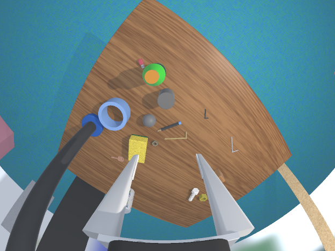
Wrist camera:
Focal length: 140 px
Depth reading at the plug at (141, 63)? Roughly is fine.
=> about 39 centimetres
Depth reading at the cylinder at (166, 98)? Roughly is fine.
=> about 39 centimetres
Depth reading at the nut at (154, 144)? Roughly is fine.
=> about 52 centimetres
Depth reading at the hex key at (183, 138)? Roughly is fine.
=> about 51 centimetres
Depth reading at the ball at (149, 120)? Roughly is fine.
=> about 44 centimetres
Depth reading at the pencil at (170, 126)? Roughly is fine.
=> about 49 centimetres
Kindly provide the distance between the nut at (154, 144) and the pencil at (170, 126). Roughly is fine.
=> about 9 centimetres
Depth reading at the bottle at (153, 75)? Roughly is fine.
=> about 29 centimetres
